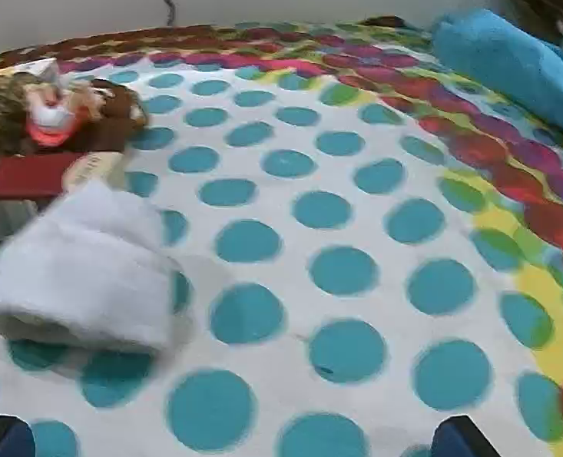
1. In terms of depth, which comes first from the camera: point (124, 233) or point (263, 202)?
The nearer one is point (124, 233).
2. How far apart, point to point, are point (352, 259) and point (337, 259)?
~5 mm
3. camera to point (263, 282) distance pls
The camera is 162 mm from point (263, 282).
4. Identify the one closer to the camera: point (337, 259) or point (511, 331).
Point (511, 331), it seems.
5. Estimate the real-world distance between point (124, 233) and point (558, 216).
The distance is about 186 mm.
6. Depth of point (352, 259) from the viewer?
I'd estimate 171 mm.
